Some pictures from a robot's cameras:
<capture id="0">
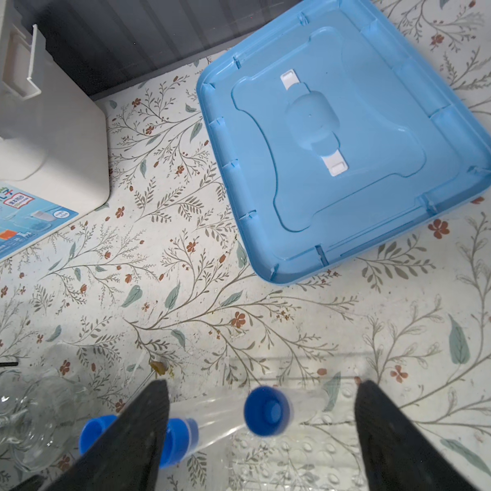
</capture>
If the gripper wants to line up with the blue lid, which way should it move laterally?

Right.

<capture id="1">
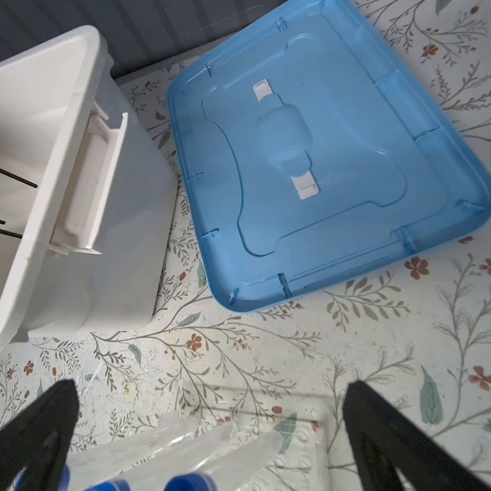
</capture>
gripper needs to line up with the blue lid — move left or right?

Right.

